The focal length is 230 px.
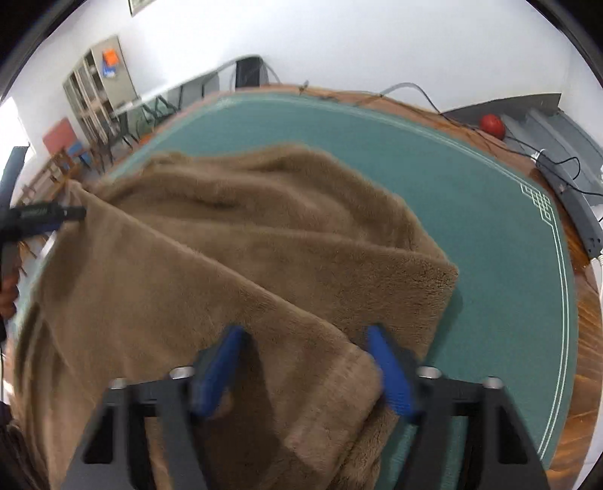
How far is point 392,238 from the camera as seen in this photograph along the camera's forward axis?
0.481ft

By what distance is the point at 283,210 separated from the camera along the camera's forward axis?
0.162 meters

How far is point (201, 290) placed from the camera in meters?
0.119

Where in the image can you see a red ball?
(492, 126)

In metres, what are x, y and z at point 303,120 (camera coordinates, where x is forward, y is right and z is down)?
(0.289, -0.003, -0.210)

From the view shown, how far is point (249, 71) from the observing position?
1.245m

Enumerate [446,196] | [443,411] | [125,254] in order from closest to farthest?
1. [443,411]
2. [125,254]
3. [446,196]

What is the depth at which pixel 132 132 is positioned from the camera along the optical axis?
1.723 metres

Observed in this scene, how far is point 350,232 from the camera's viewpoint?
153 millimetres

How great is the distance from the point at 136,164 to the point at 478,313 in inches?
19.01

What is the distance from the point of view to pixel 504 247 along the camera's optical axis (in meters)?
0.159

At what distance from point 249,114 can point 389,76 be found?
4.308 feet

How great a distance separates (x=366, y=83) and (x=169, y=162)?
1.516 meters

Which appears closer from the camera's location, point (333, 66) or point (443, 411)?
point (443, 411)

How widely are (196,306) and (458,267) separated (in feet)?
0.604

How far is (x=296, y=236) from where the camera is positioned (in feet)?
0.462

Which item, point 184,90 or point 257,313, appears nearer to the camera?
point 257,313

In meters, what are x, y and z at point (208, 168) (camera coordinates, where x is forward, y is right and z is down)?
(0.201, -0.095, -0.096)

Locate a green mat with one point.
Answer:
(490, 234)
